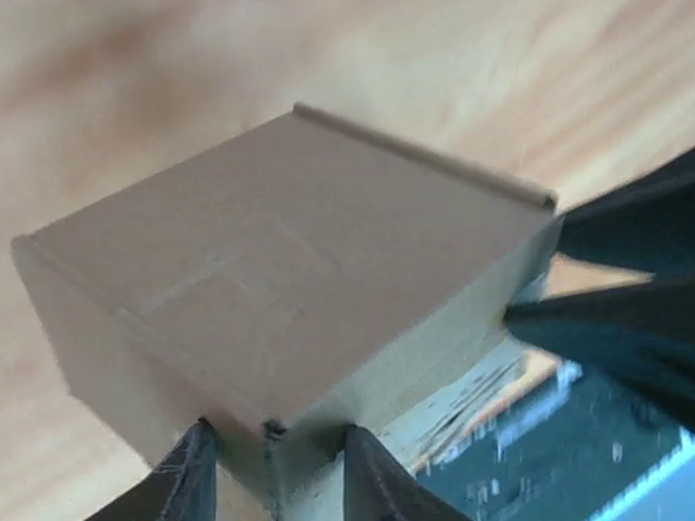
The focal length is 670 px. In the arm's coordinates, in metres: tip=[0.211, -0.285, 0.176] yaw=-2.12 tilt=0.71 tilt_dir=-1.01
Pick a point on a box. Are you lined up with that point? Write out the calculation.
Box: pixel (270, 295)
Going straight down, the gripper lands at: (283, 435)
Gap right in the image ≈ 0.002 m
Gap up in the image ≈ 0.029 m
Image right, in the arm's axes = (cos(yaw), sin(yaw)) = (cos(-2.12), sin(-2.12)) = (-0.522, -0.853)
Image up, in the arm's axes = (-sin(yaw), cos(yaw)) = (0.853, -0.522)
Move = gap right × image right + gap up × image up = 0.002 × (-0.522, -0.853) + 0.029 × (0.853, -0.522) = (0.024, -0.017) m
Goal = tip + move = (0.211, -0.285) + (0.024, -0.017) = (0.235, -0.302) m
Length of the move = √(0.024² + (-0.017)²) = 0.029 m
Lined up (within 0.02 m)? 0.029 ≥ 0.02, so no
